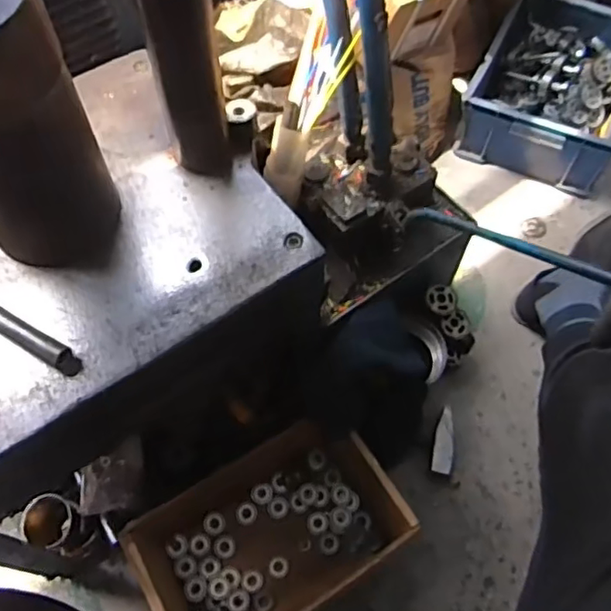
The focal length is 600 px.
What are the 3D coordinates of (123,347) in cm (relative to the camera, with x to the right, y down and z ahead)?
(-16.9, 3.9, 55.5)

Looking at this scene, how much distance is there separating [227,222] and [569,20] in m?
1.04

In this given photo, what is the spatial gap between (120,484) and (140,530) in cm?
13.2

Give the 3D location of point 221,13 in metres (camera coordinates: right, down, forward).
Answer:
(-0.134, -0.464, 0.947)

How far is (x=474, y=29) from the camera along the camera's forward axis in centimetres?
126.7

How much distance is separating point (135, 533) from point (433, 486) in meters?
0.45

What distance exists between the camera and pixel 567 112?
118.6 centimetres

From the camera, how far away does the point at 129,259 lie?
60.3 centimetres

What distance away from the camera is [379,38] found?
1.894 ft

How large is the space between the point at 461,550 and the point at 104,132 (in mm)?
746

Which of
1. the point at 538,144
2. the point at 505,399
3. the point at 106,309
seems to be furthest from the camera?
the point at 538,144

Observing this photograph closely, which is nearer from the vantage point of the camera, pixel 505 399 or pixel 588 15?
pixel 505 399

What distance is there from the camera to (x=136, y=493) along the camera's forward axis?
2.754 ft

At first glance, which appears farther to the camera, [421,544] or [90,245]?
[421,544]

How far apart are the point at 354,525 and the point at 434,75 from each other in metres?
0.79

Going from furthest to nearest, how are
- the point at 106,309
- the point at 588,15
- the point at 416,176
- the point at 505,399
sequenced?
the point at 588,15
the point at 505,399
the point at 416,176
the point at 106,309

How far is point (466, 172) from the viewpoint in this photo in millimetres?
1202

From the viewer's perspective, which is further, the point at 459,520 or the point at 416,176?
the point at 459,520

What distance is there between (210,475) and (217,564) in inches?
4.70

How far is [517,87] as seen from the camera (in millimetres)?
1210

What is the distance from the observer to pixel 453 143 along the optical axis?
123.5cm

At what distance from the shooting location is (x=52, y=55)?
18.01 inches

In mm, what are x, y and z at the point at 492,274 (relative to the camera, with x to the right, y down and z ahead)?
(336, -56, 1081)
